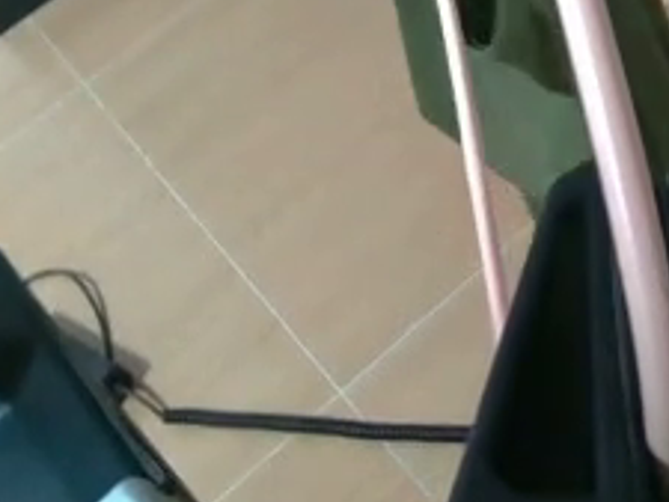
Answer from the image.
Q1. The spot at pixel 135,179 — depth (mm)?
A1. 1729 mm.

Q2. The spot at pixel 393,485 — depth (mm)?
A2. 1243 mm.

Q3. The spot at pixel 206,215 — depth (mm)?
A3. 1614 mm.

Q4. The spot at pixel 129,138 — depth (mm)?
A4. 1785 mm.

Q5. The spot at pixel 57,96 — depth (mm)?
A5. 1922 mm.

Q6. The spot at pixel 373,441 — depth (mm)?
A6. 1284 mm.

